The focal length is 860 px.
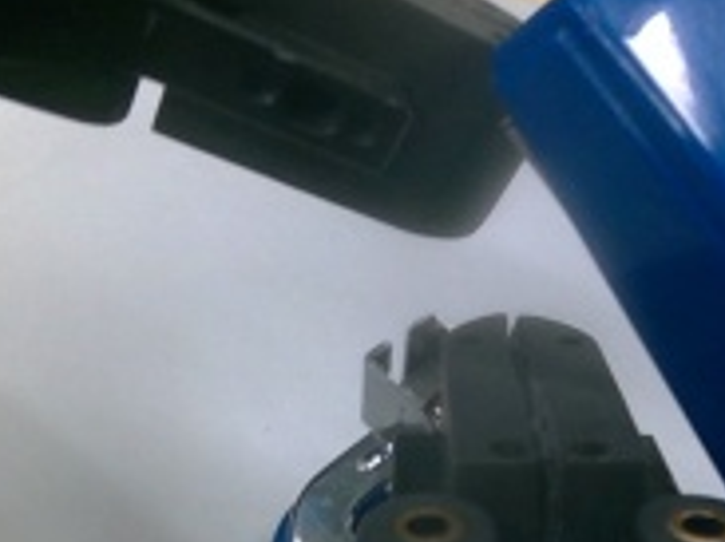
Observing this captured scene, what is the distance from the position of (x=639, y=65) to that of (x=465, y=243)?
13.8 centimetres

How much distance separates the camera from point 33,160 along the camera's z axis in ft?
0.796

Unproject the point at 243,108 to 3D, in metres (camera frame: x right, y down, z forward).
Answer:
(-0.011, -0.016, 0.086)

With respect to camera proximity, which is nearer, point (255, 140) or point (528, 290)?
point (255, 140)

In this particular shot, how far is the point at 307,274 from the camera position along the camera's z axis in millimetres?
203

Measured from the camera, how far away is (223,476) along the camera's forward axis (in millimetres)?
158

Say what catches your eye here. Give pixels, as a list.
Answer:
- metal staple rail [362, 496]

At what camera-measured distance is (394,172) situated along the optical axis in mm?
92

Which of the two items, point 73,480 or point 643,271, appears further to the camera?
point 73,480

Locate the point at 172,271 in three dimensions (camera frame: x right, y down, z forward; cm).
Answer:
(-4.4, 0.0, 20.5)

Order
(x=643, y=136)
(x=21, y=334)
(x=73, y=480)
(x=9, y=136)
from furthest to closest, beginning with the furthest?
(x=9, y=136)
(x=21, y=334)
(x=73, y=480)
(x=643, y=136)

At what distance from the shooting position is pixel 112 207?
0.738 feet

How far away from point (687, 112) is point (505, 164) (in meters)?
0.023

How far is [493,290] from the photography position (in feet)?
0.651

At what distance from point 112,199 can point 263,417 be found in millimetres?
86

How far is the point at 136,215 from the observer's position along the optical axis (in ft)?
0.728

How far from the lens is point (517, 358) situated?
8.5 centimetres
